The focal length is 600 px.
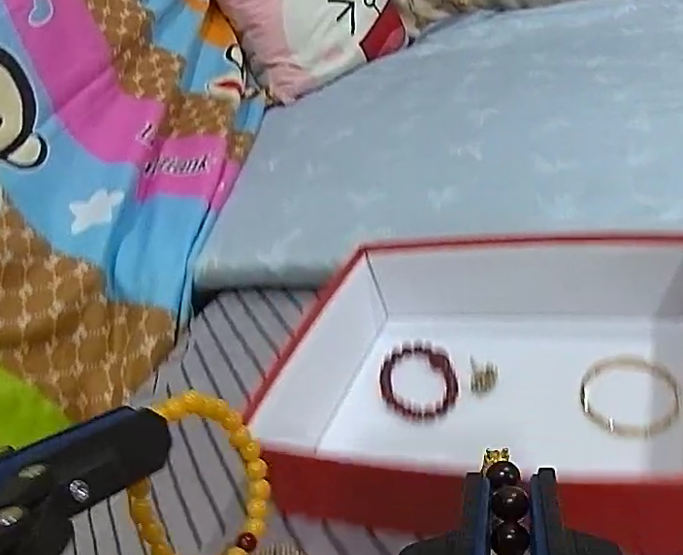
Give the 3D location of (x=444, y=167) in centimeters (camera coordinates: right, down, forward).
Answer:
(9.4, -10.5, 55.8)

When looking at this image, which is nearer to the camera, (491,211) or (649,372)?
(649,372)

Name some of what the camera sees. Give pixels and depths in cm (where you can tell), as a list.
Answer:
- yellow bead bracelet [247, 470]
- red box [420, 497]: 25.4 cm
- dark bead bracelet [509, 538]

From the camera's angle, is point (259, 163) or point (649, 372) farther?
point (259, 163)

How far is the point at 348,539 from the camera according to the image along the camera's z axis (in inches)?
11.75

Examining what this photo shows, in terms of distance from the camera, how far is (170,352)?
0.550 m

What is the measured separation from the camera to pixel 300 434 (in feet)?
1.154

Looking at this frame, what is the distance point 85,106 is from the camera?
675 mm

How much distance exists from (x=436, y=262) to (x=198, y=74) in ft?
2.031

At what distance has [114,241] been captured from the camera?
0.594m

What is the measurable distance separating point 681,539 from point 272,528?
0.722ft

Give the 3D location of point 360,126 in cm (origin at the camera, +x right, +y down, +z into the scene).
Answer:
(1.7, -18.7, 73.8)

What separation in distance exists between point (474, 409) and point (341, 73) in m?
0.783

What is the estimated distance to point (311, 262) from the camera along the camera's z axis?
50.0 cm

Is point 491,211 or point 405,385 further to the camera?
point 491,211

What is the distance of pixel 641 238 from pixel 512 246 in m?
0.082

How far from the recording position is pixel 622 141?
0.503 m

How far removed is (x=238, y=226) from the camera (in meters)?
0.601
